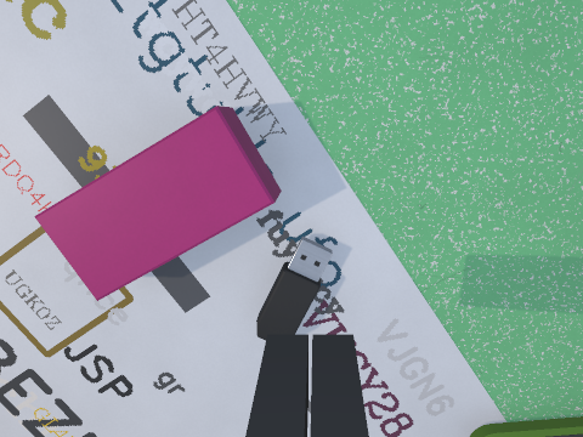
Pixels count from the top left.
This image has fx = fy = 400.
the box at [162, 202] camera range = 4.9 in
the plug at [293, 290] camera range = 5.5 in
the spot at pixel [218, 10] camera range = 5.1 in
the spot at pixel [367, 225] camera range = 5.6 in
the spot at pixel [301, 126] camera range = 5.4 in
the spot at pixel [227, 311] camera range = 6.1 in
